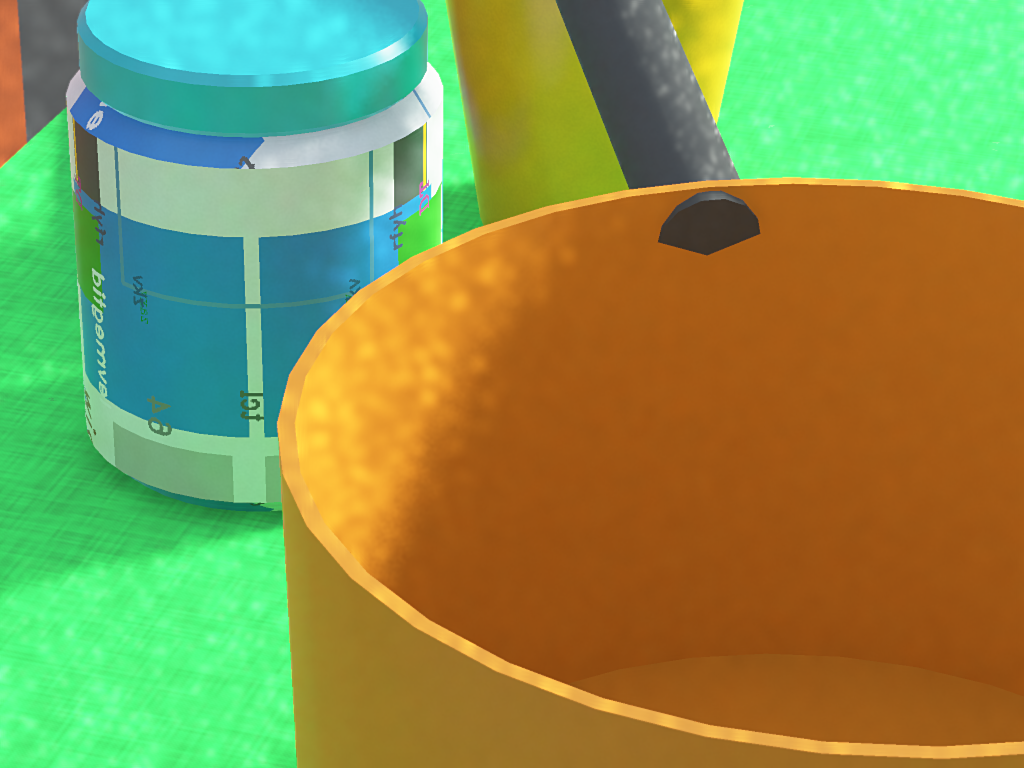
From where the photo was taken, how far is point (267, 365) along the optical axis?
70.6 cm

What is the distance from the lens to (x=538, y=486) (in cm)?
63.6

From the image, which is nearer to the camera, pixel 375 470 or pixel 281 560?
pixel 375 470

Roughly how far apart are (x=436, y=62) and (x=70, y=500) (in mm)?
281

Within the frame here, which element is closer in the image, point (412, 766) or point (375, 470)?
point (412, 766)

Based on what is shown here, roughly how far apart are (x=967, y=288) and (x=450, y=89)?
0.351m

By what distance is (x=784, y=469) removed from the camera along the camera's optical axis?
65.3cm

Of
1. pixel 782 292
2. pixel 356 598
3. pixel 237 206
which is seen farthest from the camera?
pixel 237 206

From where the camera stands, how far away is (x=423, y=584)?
621 millimetres

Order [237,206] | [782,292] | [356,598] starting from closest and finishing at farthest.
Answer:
[356,598]
[782,292]
[237,206]

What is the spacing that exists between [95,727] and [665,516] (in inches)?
5.04

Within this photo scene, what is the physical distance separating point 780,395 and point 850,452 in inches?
0.79

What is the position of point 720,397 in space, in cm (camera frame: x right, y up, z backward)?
(4.3, -0.3, -64.3)

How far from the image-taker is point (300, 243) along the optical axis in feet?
2.272

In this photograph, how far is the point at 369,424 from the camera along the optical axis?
23.11 inches

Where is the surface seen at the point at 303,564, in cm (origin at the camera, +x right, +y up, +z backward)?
(-3.5, -3.0, -51.3)

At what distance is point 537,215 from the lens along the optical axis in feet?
1.996

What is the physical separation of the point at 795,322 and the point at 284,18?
148 mm

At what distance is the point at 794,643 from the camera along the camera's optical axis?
672 millimetres

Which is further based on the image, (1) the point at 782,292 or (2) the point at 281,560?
(2) the point at 281,560

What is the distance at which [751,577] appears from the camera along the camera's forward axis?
2.179 ft

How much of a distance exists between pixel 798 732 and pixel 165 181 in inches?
7.26

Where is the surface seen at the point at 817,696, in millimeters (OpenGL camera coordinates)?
(65, -66, -659)
